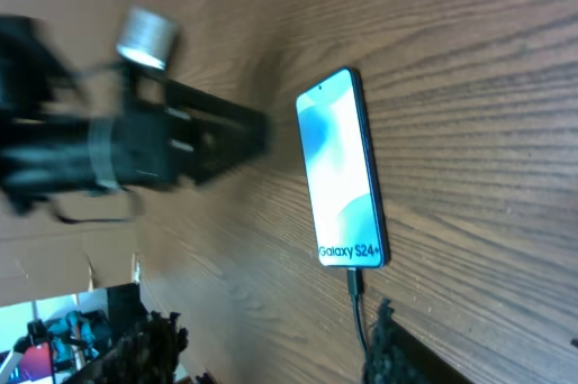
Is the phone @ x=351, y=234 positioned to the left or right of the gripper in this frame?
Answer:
right
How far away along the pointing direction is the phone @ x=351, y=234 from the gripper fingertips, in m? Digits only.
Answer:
0.185
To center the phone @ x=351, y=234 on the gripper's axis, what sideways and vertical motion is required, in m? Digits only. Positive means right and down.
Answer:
(0.059, 0.075)
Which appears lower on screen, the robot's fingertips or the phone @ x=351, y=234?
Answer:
the robot's fingertips
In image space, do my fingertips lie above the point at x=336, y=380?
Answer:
yes
